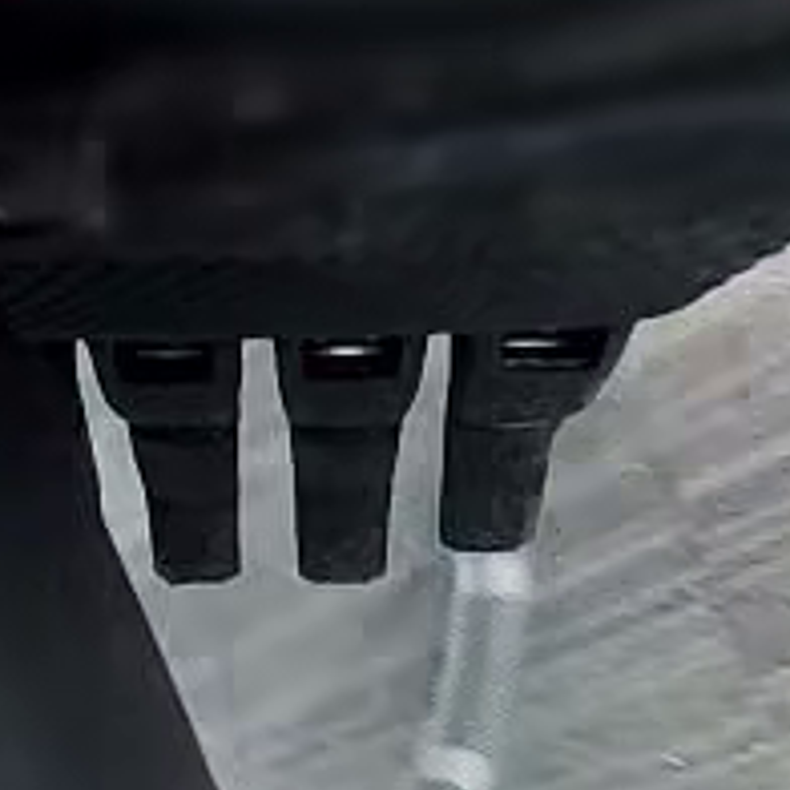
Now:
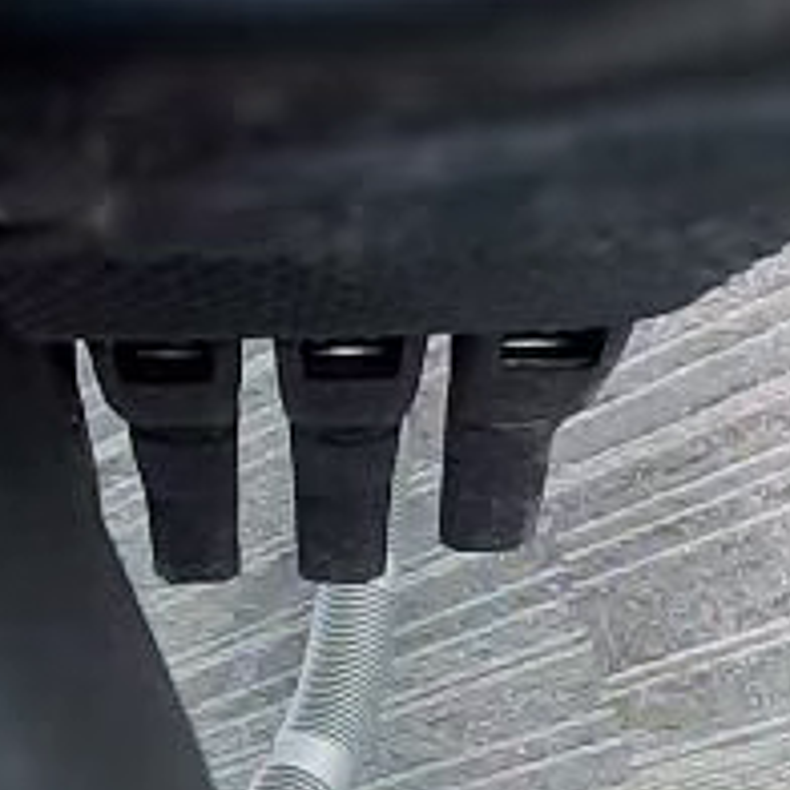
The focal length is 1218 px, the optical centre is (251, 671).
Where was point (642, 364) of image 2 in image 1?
[778, 360]
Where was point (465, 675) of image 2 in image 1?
[607, 684]
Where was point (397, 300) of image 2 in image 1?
on the gripper
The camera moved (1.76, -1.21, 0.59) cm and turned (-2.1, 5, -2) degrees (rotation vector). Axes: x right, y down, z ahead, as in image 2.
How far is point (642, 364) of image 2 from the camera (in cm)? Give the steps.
In image 1: (778, 360)
Lens distortion: small
With the camera's turn undone = (778, 360) rotated by (2.1, -5, 2) degrees = (671, 340)
Disparity in x = 671 - 642 = 29 px
Pixels from centre = 671 - 251 = 420 px
Depth = (focal length × move right - pixels from centre × move ahead) / disparity = (1218 × 1.76 - 420 × 0.59) / 29 = (2143.68 - 247.8) / 29 = 1895.88 / 29 = 65.4 cm
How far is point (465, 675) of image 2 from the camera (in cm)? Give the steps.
In image 1: (607, 684)
Lens distortion: small
With the camera's turn undone = (607, 684) rotated by (2.1, -5, 2) degrees = (494, 650)
Disparity in x = 494 - 465 = 29 px
Pixels from centre = 494 - 251 = 243 px
Depth = (focal length × move right - pixels from centre × move ahead) / disparity = (1218 × 1.76 - 243 × 0.59) / 29 = (2143.68 - 143.37) / 29 = 2000.31 / 29 = 69.0 cm
